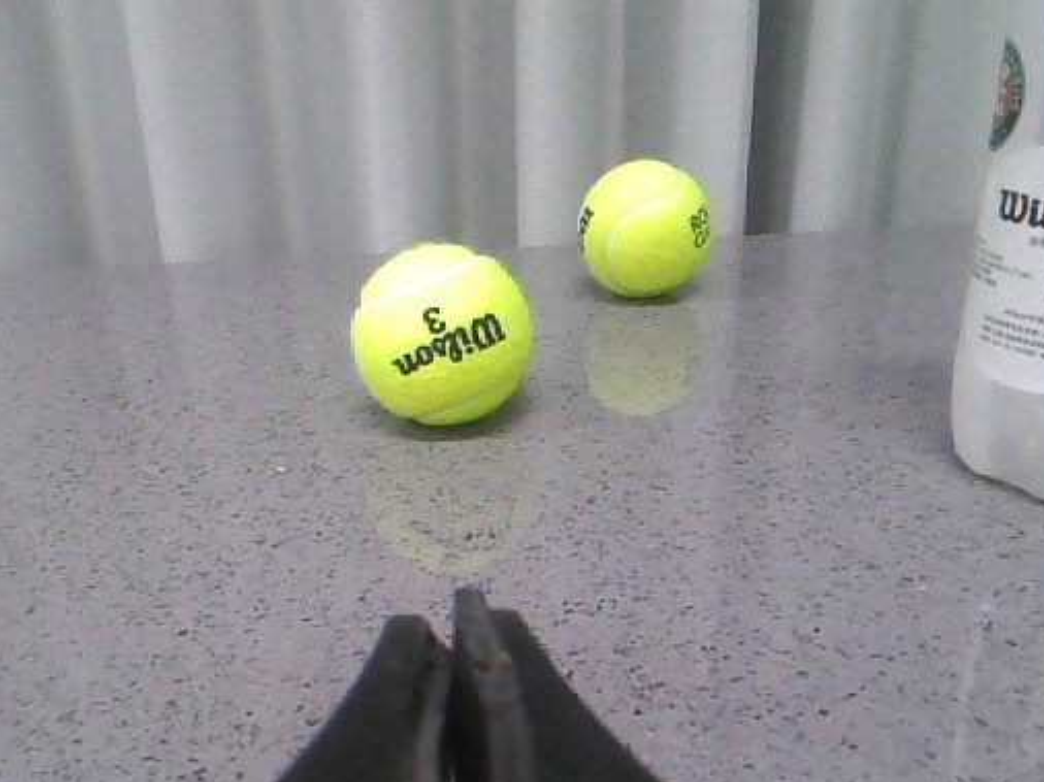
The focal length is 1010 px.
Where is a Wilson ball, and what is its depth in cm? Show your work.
Position in the image: (442, 320)
Edge pixels: (413, 420), (470, 250)
Size in the image = sqrt((470 - 413)^2 + (420 - 250)^2) = 179 px
Real size: about 6.5 cm
Depth = focal length * real size / size in the image = 1010 * 6.5 / 179 = 36.7 cm
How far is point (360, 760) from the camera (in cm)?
8.0
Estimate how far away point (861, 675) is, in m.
0.240
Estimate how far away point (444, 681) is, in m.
0.095
